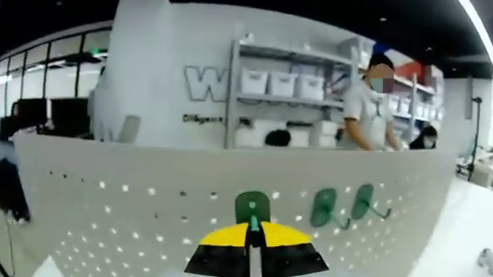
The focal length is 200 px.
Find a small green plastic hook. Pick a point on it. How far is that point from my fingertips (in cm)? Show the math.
Where the fingertips would meet: at (247, 207), depth ~ 12.4 cm
Small green plastic hook: at (252, 208), depth ~ 12.9 cm
Ahead = object depth - fingertip depth = 12.9 - 12.4 = 0.5 cm
Right of the fingertips ~ 0.4 cm
Down from the fingertips ~ 0.3 cm
Straight-line distance = sqrt(ahead**2 + right**2 + down**2) = sqrt(0.5**2 + 0.4**2 + 0.3**2) = 0.7 cm
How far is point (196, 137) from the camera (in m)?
2.590
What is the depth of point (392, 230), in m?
0.206
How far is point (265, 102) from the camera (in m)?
2.654
